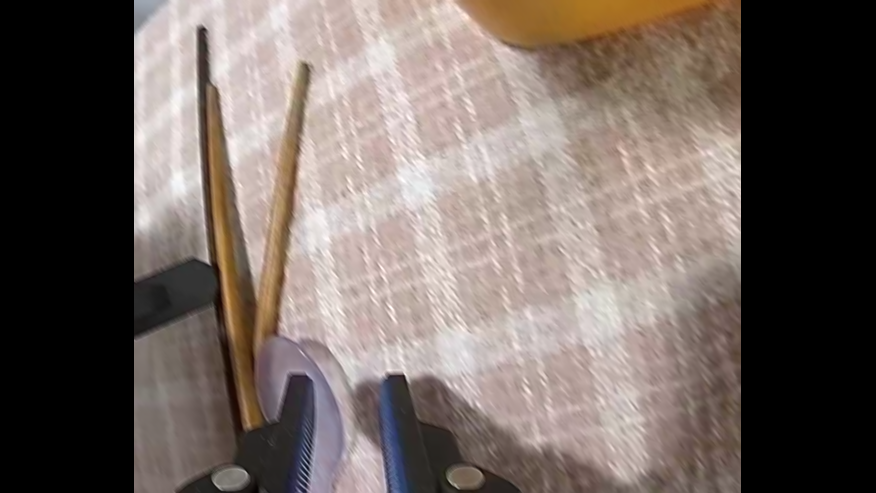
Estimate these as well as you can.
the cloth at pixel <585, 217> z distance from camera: 10.9 centimetres
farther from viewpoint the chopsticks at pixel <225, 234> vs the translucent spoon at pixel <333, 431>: the chopsticks
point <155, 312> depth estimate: 12.7 centimetres
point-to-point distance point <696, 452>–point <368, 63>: 14.4 centimetres
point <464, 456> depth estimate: 11.6 centimetres
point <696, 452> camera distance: 8.9 centimetres
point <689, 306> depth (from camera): 9.4 centimetres
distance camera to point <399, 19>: 13.9 centimetres
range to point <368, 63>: 14.4 centimetres
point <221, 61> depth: 18.4 centimetres
